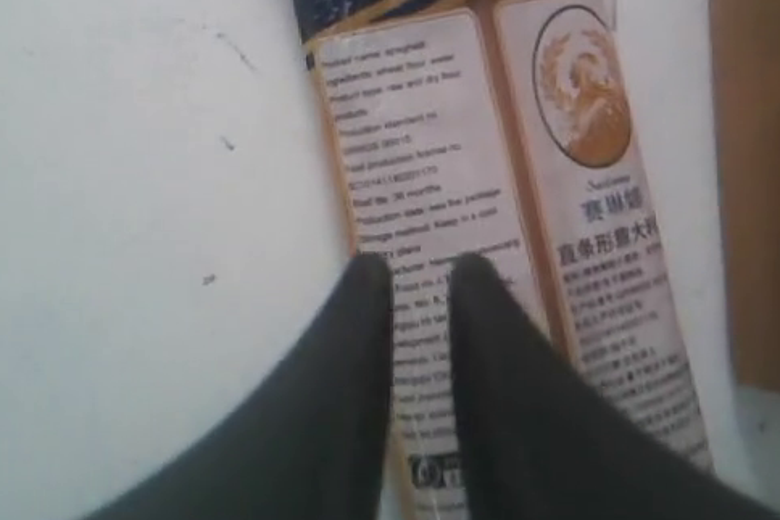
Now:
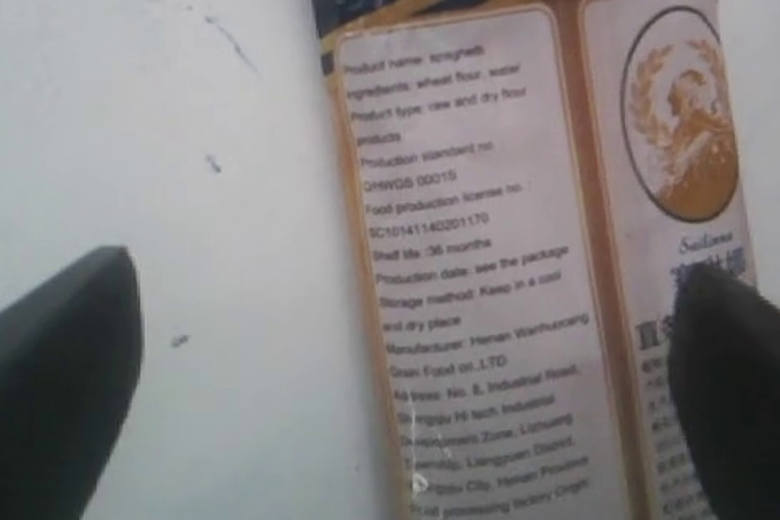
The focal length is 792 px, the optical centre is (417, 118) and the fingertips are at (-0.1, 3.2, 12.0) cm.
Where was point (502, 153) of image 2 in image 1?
[444, 120]
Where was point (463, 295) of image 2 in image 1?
[421, 228]
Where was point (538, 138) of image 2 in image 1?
[471, 108]
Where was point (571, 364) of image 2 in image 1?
[508, 278]
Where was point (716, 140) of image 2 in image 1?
[610, 105]
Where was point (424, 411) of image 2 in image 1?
[398, 319]
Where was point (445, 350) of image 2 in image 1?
[411, 271]
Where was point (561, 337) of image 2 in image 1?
[499, 257]
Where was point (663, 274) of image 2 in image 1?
[575, 207]
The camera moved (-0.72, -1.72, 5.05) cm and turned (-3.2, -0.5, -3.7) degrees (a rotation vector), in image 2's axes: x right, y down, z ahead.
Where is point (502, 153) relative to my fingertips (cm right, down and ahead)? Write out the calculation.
In image 1: (444, 120)
Lens distortion: small
Corrected for the turn = (444, 120) rotated by (3.2, 0.5, 3.7) degrees = (452, 78)
Disparity in y = 78 - 153 = -75 px
Pixels from centre = 78 - 118 = -40 px
Depth = (focal length · move down - pixels from centre · move ahead) / disparity = (792 · (-1.72) - (-40) · 5.05) / (-75) = (-1362.24 - (-202)) / (-75) = -1160.24 / (-75) = 15.5 cm
Right of the camera = (x - centre x) · depth / focal length = (502 - 417) · 15.5 / 792 = 1.7 cm
Down from the camera = (y - centre y) · depth / focal length = (153 - 118) · 15.5 / 792 = 0.7 cm
Offset = (right, down, depth) - fingertips = (1.7, 0.7, 15.5) - (-0.1, 3.2, 12.0) = (1.8, -2.5, 3.5) cm
If I closed now, would that point be between the fingertips? no
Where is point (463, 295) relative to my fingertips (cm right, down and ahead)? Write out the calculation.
In image 1: (421, 228)
Lens distortion: small
Corrected for the turn = (421, 228) rotated by (3.2, 0.5, 3.7) degrees = (422, 183)
Disparity in y = 183 - 295 = -112 px
Pixels from centre = 183 - 118 = 65 px
Depth = (focal length · move down - pixels from centre · move ahead) / disparity = (792 · (-1.72) - 65 · 5.05) / (-112) = (-1362.24 - 328.25) / (-112) = -1690.49 / (-112) = 15.1 cm
Right of the camera = (x - centre x) · depth / focal length = (463 - 417) · 15.1 / 792 = 0.9 cm
Down from the camera = (y - centre y) · depth / focal length = (295 - 118) · 15.1 / 792 = 3.4 cm
Offset = (right, down, depth) - fingertips = (0.9, 3.4, 15.1) - (-0.1, 3.2, 12.0) = (1.0, 0.2, 3.1) cm
If I closed now, would that point be between the fingertips? no
